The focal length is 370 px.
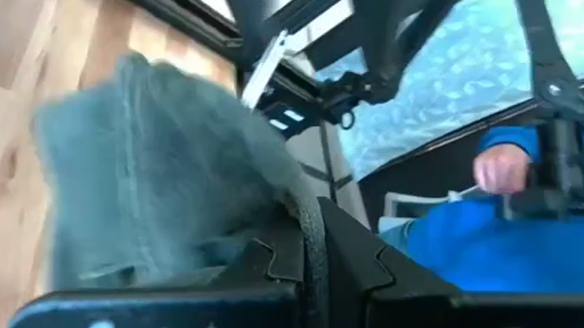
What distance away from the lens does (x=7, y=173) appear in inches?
12.55

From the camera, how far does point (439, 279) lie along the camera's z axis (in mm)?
63

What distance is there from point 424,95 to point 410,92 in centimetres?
11.2

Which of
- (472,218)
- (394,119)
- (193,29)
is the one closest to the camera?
(193,29)

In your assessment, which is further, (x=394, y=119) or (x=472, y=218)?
(x=394, y=119)

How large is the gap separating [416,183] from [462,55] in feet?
2.811

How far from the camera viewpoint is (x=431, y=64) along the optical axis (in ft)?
8.027

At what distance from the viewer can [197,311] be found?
1.36 inches

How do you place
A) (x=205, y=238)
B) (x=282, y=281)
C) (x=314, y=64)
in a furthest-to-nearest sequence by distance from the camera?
(x=314, y=64)
(x=205, y=238)
(x=282, y=281)

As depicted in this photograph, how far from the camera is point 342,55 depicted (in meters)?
2.933

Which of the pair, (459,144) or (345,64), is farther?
(345,64)

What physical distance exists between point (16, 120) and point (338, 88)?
0.593 meters

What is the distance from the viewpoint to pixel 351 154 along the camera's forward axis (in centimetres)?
277.2

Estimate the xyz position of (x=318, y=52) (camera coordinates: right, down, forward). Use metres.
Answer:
(0.215, -0.907, 2.988)

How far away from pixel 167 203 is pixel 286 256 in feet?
0.210

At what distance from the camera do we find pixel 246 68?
0.652 meters

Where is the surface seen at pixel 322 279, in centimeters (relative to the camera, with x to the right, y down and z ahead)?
(0.7, 2.6, 8.5)

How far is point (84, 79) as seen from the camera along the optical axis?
0.413m

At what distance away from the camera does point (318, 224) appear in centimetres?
8.8

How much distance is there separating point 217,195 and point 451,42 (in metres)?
2.608

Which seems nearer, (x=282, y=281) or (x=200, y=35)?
(x=282, y=281)

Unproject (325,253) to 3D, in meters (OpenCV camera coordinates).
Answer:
(0.008, 0.020, 0.085)

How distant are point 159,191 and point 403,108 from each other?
101.70 inches
